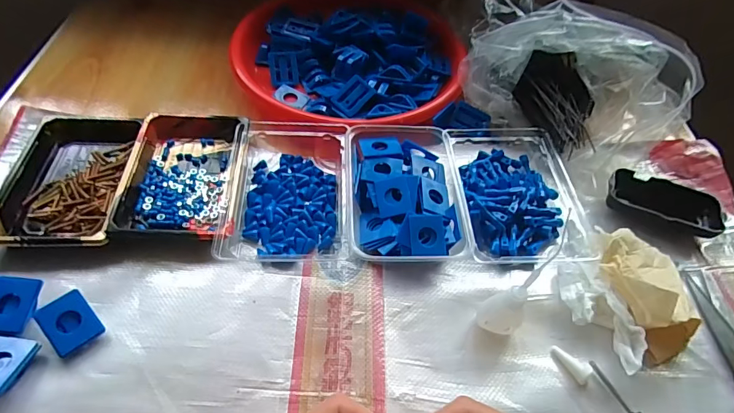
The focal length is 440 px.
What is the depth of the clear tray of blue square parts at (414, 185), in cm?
44.0
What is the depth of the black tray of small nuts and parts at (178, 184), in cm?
44.2
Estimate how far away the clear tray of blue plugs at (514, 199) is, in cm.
46.0
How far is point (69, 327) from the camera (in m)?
0.340
